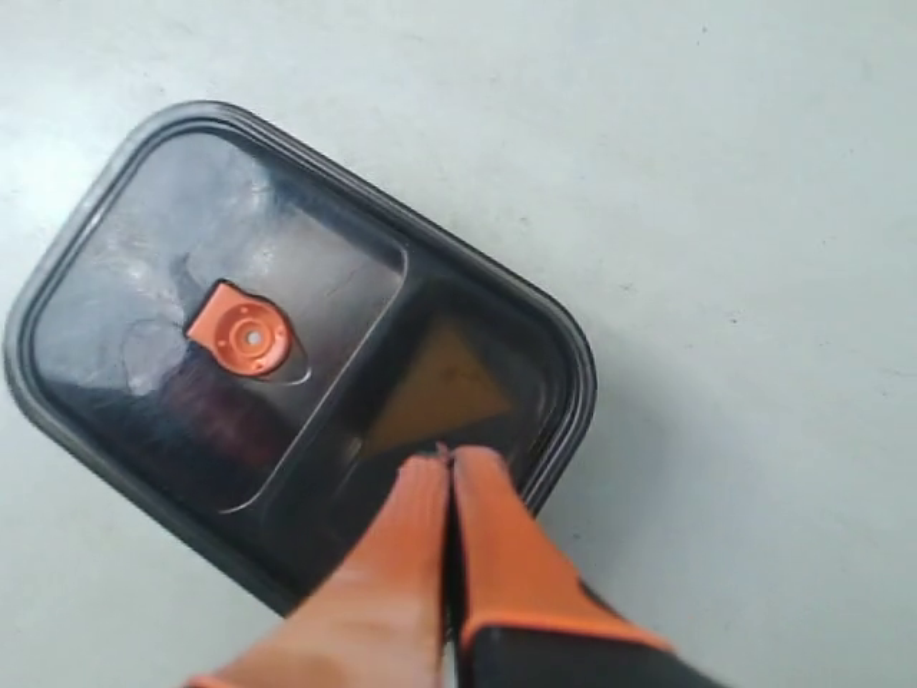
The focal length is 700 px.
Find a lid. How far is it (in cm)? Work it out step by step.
Pixel: (174, 231)
Edges: (186, 542), (406, 207)
Span in the image = √((406 - 186)² + (542 - 207)²) = 401 px
Real span ≈ 15.4 cm
Depth = focal length · real span / span in the image = 700 · 15.4 / 401 = 26.9 cm
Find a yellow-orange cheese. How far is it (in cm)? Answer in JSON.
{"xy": [437, 384], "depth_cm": 28.6}
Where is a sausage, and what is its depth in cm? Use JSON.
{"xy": [217, 416], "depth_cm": 28.1}
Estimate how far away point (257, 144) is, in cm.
29.2
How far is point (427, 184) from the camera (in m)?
0.349
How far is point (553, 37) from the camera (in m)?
0.352
